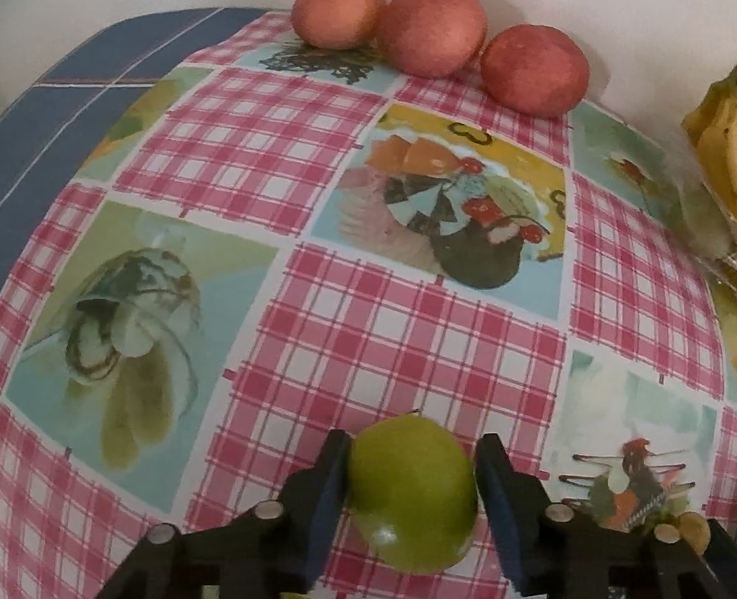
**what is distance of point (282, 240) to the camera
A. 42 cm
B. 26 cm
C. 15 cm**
C.

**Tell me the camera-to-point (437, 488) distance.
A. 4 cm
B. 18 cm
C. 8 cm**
C.

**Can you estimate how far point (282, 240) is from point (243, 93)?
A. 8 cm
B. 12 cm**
B.

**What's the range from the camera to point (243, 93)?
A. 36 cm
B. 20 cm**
B.

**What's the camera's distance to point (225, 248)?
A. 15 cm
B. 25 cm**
A.

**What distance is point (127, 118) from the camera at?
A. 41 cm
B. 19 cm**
B.

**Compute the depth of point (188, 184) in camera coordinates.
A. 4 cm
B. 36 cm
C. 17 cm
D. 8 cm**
C.

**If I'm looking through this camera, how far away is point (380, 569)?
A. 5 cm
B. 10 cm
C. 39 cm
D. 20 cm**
B.

